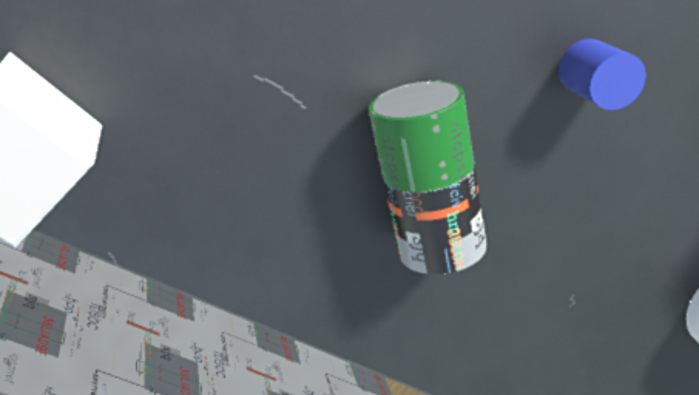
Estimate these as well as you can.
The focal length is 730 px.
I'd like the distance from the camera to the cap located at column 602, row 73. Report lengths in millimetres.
208

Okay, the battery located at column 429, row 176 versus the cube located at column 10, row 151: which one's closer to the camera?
cube

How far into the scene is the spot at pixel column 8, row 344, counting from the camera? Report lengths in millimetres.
689

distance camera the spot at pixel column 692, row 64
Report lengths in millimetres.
234

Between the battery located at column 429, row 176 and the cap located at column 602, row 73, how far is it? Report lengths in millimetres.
56

